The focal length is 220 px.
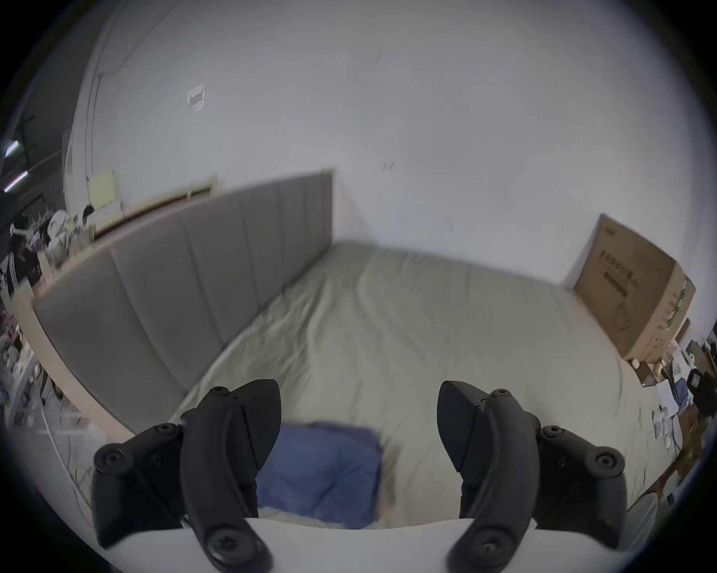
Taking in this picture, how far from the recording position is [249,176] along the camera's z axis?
45.08 inches

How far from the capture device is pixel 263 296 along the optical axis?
0.624 metres

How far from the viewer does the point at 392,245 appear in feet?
3.732

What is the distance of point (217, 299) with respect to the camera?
436 mm

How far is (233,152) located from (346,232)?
0.939m

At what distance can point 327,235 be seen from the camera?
1035 millimetres

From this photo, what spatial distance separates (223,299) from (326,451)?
404 millimetres

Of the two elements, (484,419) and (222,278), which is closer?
(484,419)

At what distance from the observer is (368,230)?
1145 millimetres

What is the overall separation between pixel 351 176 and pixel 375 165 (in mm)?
131

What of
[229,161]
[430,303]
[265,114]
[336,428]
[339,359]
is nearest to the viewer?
[336,428]

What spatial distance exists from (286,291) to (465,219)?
88.9 centimetres

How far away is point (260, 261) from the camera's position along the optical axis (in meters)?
0.584

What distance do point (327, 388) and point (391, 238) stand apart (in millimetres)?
882

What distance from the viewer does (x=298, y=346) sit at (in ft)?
1.700

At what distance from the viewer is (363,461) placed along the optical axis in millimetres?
287

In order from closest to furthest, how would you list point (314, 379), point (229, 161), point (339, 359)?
point (314, 379), point (339, 359), point (229, 161)

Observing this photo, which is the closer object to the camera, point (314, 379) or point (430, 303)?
point (314, 379)

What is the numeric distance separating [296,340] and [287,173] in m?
0.988

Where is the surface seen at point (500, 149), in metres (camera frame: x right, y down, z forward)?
(0.654, -0.637, 0.725)

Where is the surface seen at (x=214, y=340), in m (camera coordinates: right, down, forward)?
(-0.347, 0.130, 0.435)

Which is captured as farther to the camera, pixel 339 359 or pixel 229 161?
pixel 229 161

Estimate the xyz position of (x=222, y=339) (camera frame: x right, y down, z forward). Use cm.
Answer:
(-34.3, 13.5, 46.9)
